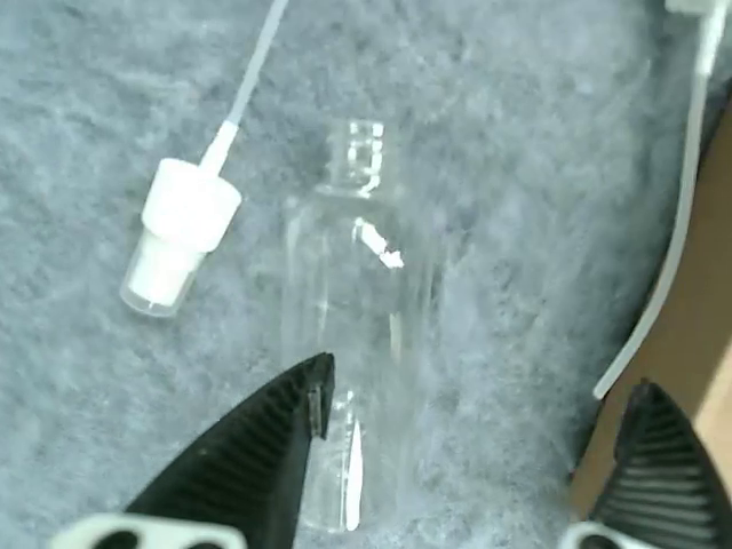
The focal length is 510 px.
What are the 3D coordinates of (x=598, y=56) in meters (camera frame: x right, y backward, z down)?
(0.061, -0.144, -0.061)

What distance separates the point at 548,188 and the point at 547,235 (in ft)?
0.048

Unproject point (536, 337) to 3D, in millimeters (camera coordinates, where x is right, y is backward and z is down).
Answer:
(52, -172, 21)

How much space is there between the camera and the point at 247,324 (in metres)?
0.168

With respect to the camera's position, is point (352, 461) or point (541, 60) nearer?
point (541, 60)

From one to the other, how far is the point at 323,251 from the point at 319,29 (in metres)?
0.062

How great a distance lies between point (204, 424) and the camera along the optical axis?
180 millimetres

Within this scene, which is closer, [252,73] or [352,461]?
[252,73]

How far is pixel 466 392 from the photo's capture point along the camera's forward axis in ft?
0.584

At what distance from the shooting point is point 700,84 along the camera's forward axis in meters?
0.147

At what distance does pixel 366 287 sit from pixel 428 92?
2.42 inches

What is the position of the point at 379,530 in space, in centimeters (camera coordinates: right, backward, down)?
(0.0, -19.6, 9.7)

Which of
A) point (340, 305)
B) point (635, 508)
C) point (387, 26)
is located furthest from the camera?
point (340, 305)

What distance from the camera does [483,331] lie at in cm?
17.0

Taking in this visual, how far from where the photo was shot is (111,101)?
0.144 m

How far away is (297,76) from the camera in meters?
0.143

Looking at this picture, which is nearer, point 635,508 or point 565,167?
point 635,508

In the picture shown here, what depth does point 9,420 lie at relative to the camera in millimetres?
177

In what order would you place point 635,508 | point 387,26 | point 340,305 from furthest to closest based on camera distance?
point 340,305
point 387,26
point 635,508

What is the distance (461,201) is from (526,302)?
40 millimetres

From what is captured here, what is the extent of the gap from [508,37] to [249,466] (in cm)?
12.5

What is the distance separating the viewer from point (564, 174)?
154 millimetres

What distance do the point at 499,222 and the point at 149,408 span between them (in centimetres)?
13.2
